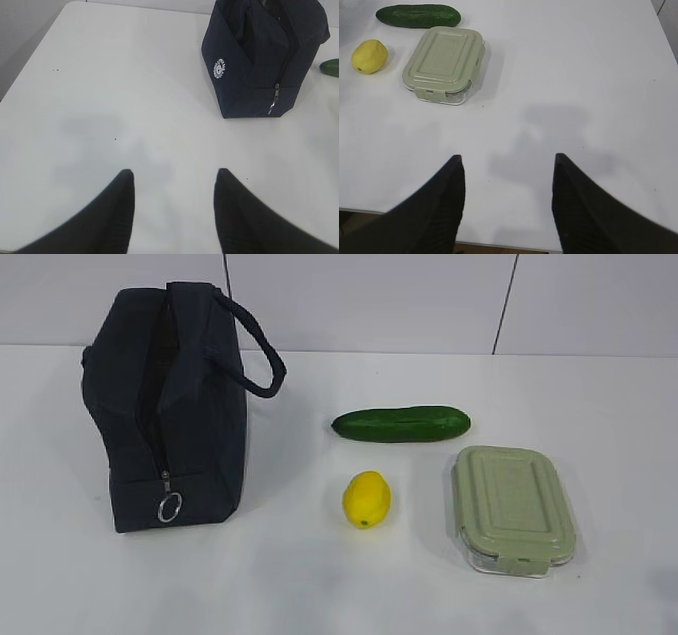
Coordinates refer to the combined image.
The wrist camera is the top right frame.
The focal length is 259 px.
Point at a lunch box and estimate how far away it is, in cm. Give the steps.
Position in the image: (444, 63)
Endpoints: (411, 56), (479, 73)
Size in the image = √((479 - 411)² + (73 - 56)²) = 70 px
Actual size ≈ 10.8 cm
Distance from the camera = focal length · actual size / size in the image = 259 · 10.8 / 70 = 40.0 cm
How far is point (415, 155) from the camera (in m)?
0.376
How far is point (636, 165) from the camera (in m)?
0.366
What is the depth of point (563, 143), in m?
0.385
